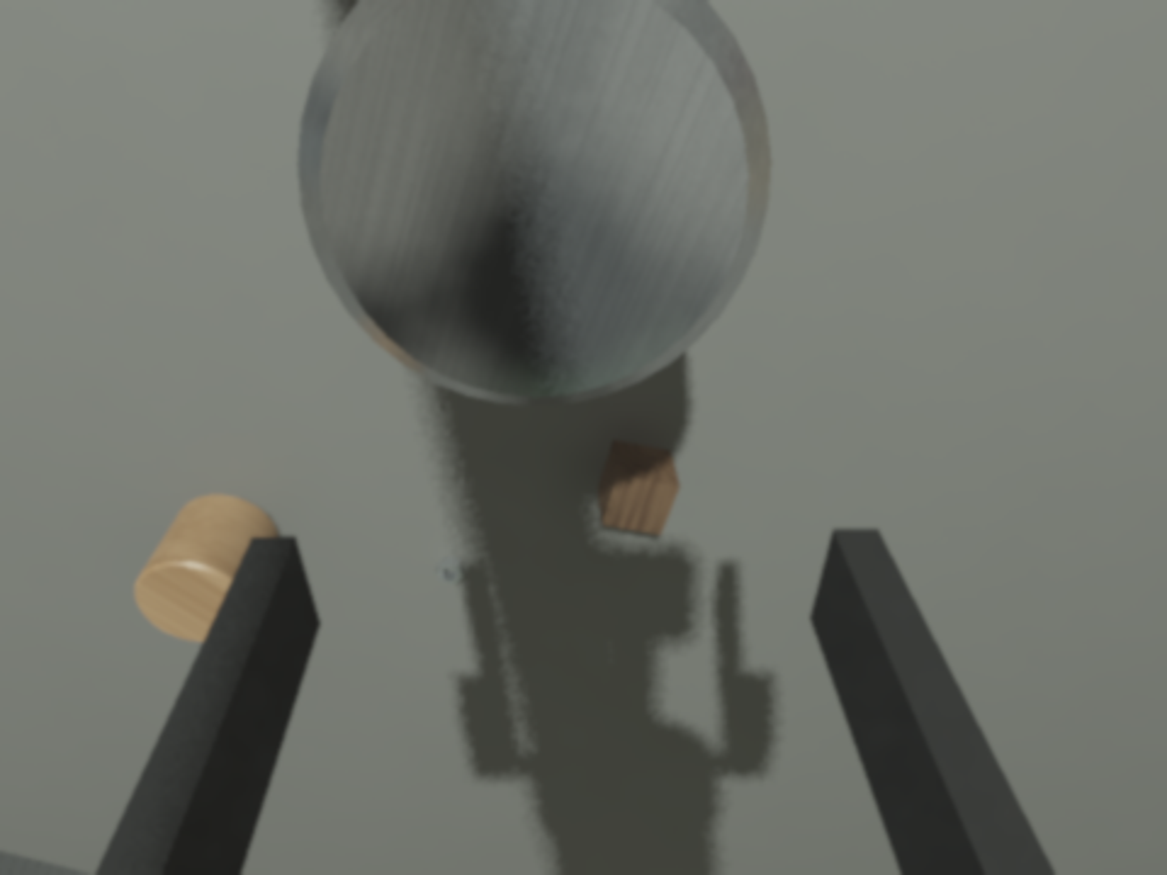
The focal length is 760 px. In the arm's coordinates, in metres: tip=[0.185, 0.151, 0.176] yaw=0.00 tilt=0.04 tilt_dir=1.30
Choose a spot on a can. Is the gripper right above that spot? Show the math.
Can: at (533, 185)
Spot straight below the gripper: (553, 279)
Offset right in the picture ≈ -0.002 m
Offset up in the picture ≈ 0.062 m
Picture right, in the arm's axes = (cos(yaw), sin(yaw)) = (cos(0.00), sin(0.00)) = (1.000, 0.000)
Picture up, in the arm's axes = (-sin(yaw), cos(yaw)) = (0.000, 1.000)
Move = offset right · picture right + offset up · picture up = -0.002 · (1.000, 0.000) + 0.062 · (0.000, 1.000) = (-0.002, 0.062) m
New position = tip + move = (0.185, 0.151) + (-0.002, 0.062) = (0.183, 0.213) m
Distance to move = √((-0.002)² + 0.062²) = 0.062 m
Lined up (within 0.02 m)? 0.062 ≥ 0.02, so no
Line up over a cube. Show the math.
Cube: at (638, 487)
Spot straight below the gripper: (553, 279)
Offset right in the picture ≈ 0.027 m
Offset up in the picture ≈ -0.065 m
Picture right, in the arm's axes = (cos(yaw), sin(yaw)) = (cos(0.00), sin(0.00)) = (1.000, 0.000)
Picture up, in the arm's axes = (-sin(yaw), cos(yaw)) = (0.000, 1.000)
Move = offset right · picture right + offset up · picture up = 0.027 · (1.000, 0.000) + (-0.065) · (0.000, 1.000) = (0.027, -0.065) m
New position = tip + move = (0.185, 0.151) + (0.027, -0.065) = (0.212, 0.086) m
Distance to move = √(0.027² + (-0.065)²) = 0.070 m
Already lined up (within 0.02 m)? 0.070 ≥ 0.02, so no
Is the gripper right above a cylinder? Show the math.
Cylinder: at (198, 562)
Spot straight below the gripper: (553, 279)
Offset right in the picture ≈ -0.120 m
Offset up in the picture ≈ -0.081 m
Picture right, in the arm's axes = (cos(yaw), sin(yaw)) = (cos(0.00), sin(0.00)) = (1.000, 0.000)
Picture up, in the arm's axes = (-sin(yaw), cos(yaw)) = (0.000, 1.000)
Move = offset right · picture right + offset up · picture up = -0.120 · (1.000, 0.000) + (-0.081) · (0.000, 1.000) = (-0.120, -0.081) m
New position = tip + move = (0.185, 0.151) + (-0.120, -0.081) = (0.065, 0.070) m
Distance to move = √((-0.120)² + (-0.081)²) = 0.145 m
Lined up (within 0.02 m)? 0.145 ≥ 0.02, so no
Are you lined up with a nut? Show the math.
Nut: at (450, 574)
Spot straight below the gripper: (553, 279)
Offset right in the picture ≈ -0.043 m
Offset up in the picture ≈ -0.122 m
Picture right, in the arm's axes = (cos(yaw), sin(yaw)) = (cos(0.00), sin(0.00)) = (1.000, 0.000)
Picture up, in the arm's axes = (-sin(yaw), cos(yaw)) = (0.000, 1.000)
Move = offset right · picture right + offset up · picture up = -0.043 · (1.000, 0.000) + (-0.122) · (0.000, 1.000) = (-0.043, -0.122) m
New position = tip + move = (0.185, 0.151) + (-0.043, -0.122) = (0.142, 0.029) m
Distance to move = √((-0.043)² + (-0.122)²) = 0.129 m
Lined up (within 0.02 m)? 0.129 ≥ 0.02, so no
